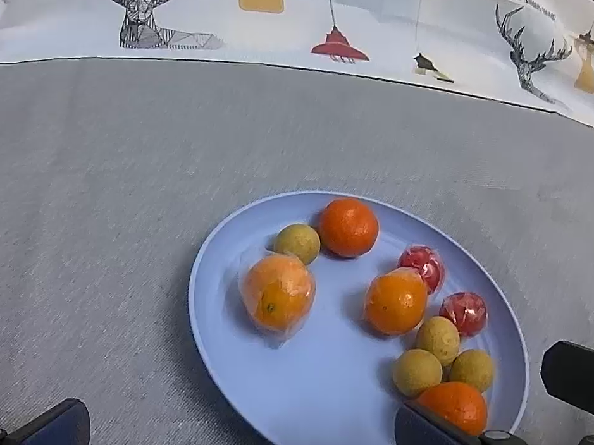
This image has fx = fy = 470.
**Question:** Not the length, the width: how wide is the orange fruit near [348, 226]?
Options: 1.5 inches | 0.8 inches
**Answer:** 1.5 inches

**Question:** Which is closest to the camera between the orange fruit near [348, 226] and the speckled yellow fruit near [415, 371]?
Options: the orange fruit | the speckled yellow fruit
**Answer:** the speckled yellow fruit

